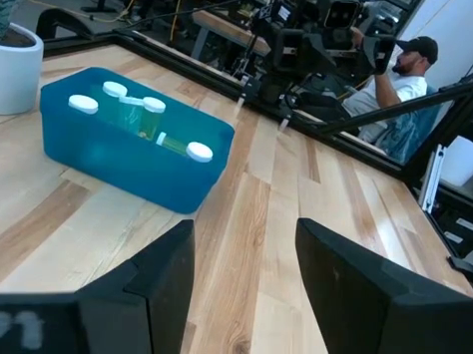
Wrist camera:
the bottle @ (154, 105) L-R distance from jaws = Left: 0.088 m
the bottle @ (154, 105) offset above or below gripper aim (wrist camera) = Up: 0.006 m
the bottle @ (154, 105) axial distance ahead of gripper = 0.285 m
